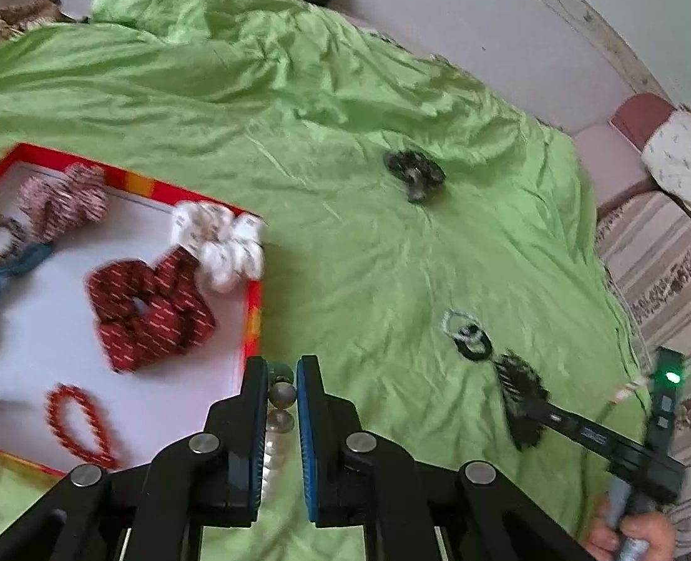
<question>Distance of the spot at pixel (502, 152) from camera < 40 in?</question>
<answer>Yes.</answer>
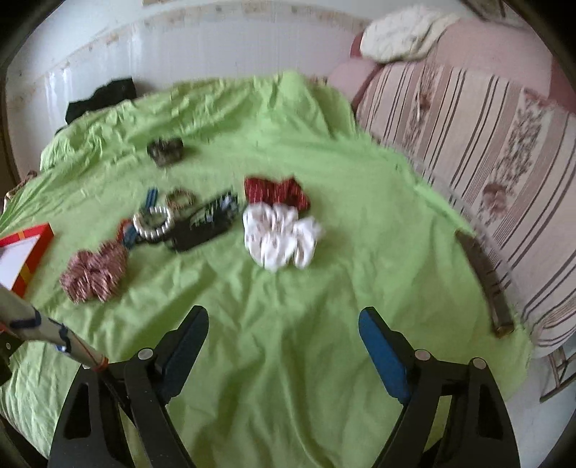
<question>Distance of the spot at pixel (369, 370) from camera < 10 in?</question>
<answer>Yes.</answer>
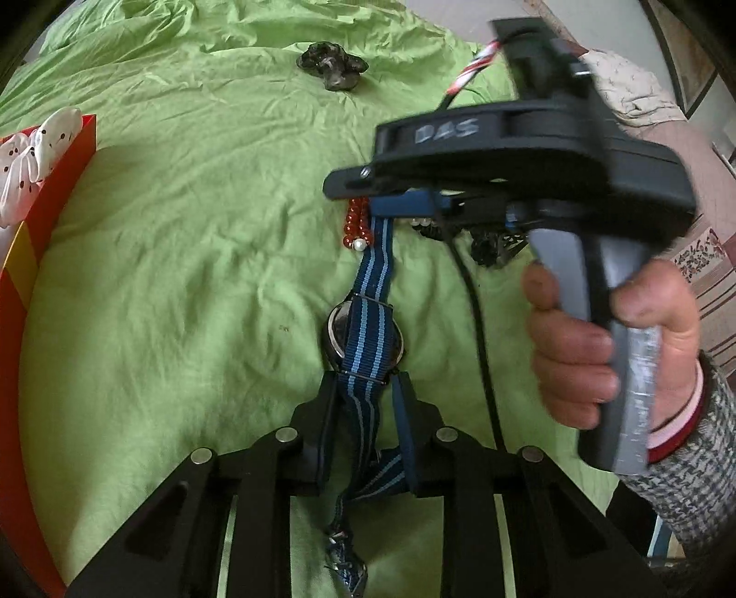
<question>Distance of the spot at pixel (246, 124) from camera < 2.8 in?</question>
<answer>No.</answer>
